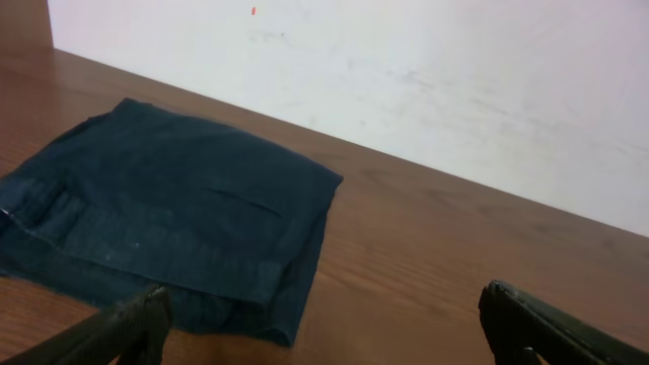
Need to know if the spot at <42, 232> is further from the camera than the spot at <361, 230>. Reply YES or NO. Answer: NO
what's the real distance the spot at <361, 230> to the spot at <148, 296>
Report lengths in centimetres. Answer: about 32cm
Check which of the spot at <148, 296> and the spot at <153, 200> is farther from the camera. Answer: the spot at <153, 200>
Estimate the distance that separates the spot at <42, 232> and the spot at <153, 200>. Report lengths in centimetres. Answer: about 8cm
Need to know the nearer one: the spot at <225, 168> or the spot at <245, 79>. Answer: the spot at <225, 168>
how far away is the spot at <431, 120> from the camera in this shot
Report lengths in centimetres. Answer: about 56cm
